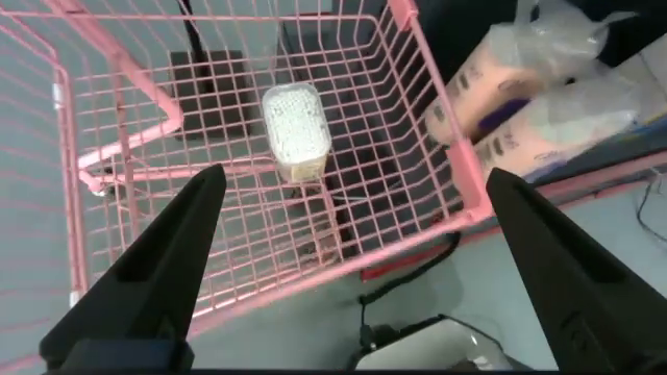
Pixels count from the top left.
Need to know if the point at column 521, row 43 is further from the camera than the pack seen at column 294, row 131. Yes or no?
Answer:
yes
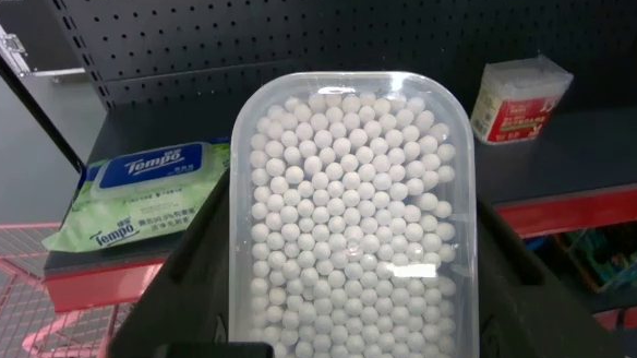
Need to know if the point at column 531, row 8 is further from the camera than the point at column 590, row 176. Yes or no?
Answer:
yes
